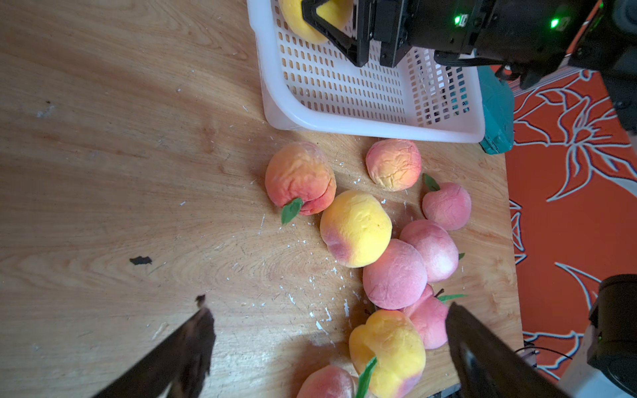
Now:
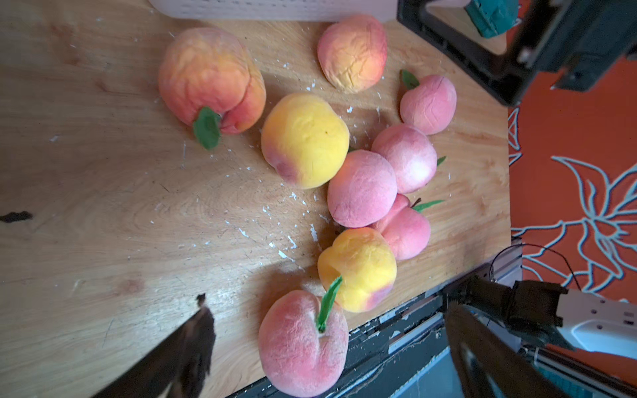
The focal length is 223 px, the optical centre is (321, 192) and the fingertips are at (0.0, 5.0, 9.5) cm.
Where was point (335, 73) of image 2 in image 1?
[379, 176]
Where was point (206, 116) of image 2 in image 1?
[295, 202]
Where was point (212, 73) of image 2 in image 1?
[311, 177]
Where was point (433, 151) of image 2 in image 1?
[455, 248]
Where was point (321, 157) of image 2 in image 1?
[371, 244]
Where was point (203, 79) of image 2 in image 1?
[304, 180]
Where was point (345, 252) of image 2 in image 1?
[380, 332]
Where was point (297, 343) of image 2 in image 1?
out of view
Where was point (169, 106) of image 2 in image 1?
[269, 191]
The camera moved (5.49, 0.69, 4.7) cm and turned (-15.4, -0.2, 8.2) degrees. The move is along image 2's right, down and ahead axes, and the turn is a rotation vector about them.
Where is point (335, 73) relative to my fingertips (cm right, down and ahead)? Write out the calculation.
Same point in image 1: (379, 176)
Lens distortion: small
Corrected for the turn = (379, 176) rotated by (15.4, 0.2, -8.2) degrees = (376, 104)
Parallax in x = 376 - 335 = 41 px
Pixels from centre = 376 - 321 = 55 px
Depth = (focal length × move right - pixels from centre × move ahead) / parallax = (223 × 5.49 - 55 × 4.7) / 41 = (1224.27 - 258.5) / 41 = 965.77 / 41 = 23.6 cm
Right of the camera ≈ 1.5 cm
Down from the camera ≈ -11.7 cm
From the fingertips = (right, down, depth) - fingertips = (1.5, -11.7, 23.6) - (0.0, 5.0, 9.5) = (1.5, -16.7, 14.1) cm
Between the fingers? no
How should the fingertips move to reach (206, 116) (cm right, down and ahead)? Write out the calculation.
Same point in image 1: (295, 202)
Lens distortion: small
Corrected for the turn = (295, 202) rotated by (15.4, 0.2, -8.2) degrees = (293, 145)
Parallax in x = 293 - 206 = 87 px
Pixels from centre = 293 - 321 = -28 px
Depth = (focal length × move right - pixels from centre × move ahead) / parallax = (223 × 5.49 - (-28) × 4.7) / 87 = (1224.27 - (-131.6)) / 87 = 1355.87 / 87 = 15.6 cm
Right of the camera ≈ -8.1 cm
Down from the camera ≈ -4.9 cm
From the fingertips = (right, down, depth) - fingertips = (-8.1, -4.9, 15.6) - (0.0, 5.0, 9.5) = (-8.1, -9.9, 6.1) cm
Between the fingers? no
